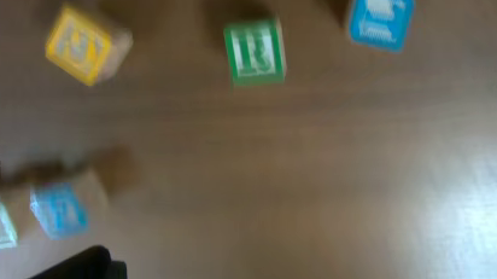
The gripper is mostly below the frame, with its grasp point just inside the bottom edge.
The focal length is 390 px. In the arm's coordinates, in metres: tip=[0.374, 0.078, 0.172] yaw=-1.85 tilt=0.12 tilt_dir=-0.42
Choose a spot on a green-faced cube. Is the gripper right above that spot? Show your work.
Green-faced cube: pixel (252, 39)
Going straight down, the gripper lands at: (304, 97)
Error right in the picture: about -0.030 m
Error up in the picture: about 0.042 m
Picture right, in the arm's axes = (cos(yaw), sin(yaw)) = (cos(-1.85), sin(-1.85)) = (-0.276, -0.961)
Picture up, in the arm's axes = (-sin(yaw), cos(yaw)) = (0.961, -0.276)
Move = error right * picture right + error up * picture up = -0.030 * (-0.276, -0.961) + 0.042 * (0.961, -0.276) = (0.049, 0.017) m
New position = tip + move = (0.374, 0.078) + (0.049, 0.017) = (0.423, 0.095) m
Distance to move = sqrt(0.049^2 + 0.017^2) = 0.052 m
Lined up (within 0.02 m)? 0.052 >= 0.02, so no
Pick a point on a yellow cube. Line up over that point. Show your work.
Yellow cube: pixel (88, 44)
Going straight down, the gripper lands at: (304, 97)
Error right in the picture: about -0.123 m
Error up in the picture: about 0.040 m
Picture right, in the arm's axes = (cos(yaw), sin(yaw)) = (cos(-1.85), sin(-1.85)) = (-0.276, -0.961)
Picture up, in the arm's axes = (-sin(yaw), cos(yaw)) = (0.961, -0.276)
Move = error right * picture right + error up * picture up = -0.123 * (-0.276, -0.961) + 0.040 * (0.961, -0.276) = (0.072, 0.107) m
New position = tip + move = (0.374, 0.078) + (0.072, 0.107) = (0.446, 0.185) m
Distance to move = sqrt(0.072^2 + 0.107^2) = 0.129 m
Already lined up (within 0.02 m)? 0.129 >= 0.02, so no
